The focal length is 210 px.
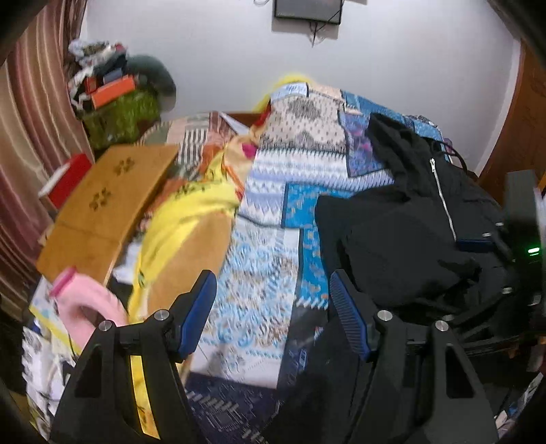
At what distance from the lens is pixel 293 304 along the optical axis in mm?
263

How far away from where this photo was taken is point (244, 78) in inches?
45.09

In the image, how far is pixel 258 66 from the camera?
42.58 inches

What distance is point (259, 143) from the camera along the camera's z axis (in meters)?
0.51

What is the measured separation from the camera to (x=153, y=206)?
0.47 meters

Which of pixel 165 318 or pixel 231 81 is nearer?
pixel 165 318

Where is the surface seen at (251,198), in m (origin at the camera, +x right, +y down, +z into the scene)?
(-0.041, -0.041, 0.382)

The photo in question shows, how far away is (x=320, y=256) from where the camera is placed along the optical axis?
0.32 m

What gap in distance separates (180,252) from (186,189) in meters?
0.12

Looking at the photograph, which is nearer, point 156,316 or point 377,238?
point 156,316

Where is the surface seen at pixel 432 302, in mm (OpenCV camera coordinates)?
(210, 108, 203)

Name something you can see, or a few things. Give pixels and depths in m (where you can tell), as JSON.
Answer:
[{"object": "black hooded zip-up jacket", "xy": [403, 232], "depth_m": 0.294}, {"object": "wooden door", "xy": [518, 137]}, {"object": "patchwork bedspread", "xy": [294, 178], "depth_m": 0.441}, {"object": "brown cardboard sheet", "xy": [110, 197], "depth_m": 0.421}]

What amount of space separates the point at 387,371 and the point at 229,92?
153.4 centimetres

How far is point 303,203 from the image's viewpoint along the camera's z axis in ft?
1.29

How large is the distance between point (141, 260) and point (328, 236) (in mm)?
299

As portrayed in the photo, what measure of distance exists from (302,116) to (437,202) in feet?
1.24

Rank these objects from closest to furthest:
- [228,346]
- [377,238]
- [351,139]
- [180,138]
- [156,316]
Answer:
1. [156,316]
2. [228,346]
3. [377,238]
4. [351,139]
5. [180,138]

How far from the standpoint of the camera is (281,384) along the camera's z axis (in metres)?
0.20
